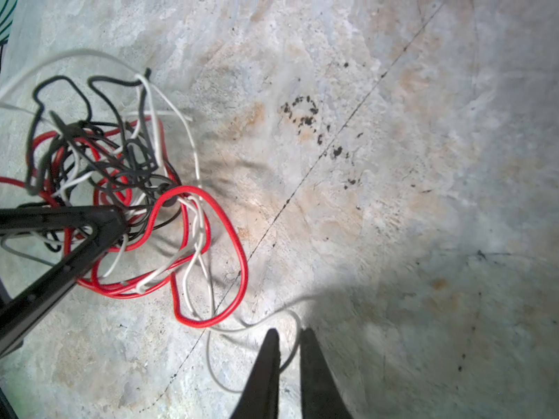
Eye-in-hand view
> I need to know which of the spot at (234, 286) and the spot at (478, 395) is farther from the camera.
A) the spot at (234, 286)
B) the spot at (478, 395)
A)
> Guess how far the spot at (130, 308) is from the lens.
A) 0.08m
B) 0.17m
B)
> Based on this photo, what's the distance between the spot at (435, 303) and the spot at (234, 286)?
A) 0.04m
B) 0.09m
B)
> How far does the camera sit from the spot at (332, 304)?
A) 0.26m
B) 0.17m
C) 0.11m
C)
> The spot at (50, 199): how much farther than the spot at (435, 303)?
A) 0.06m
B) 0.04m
B)
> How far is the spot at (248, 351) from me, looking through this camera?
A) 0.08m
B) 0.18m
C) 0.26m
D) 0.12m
D)
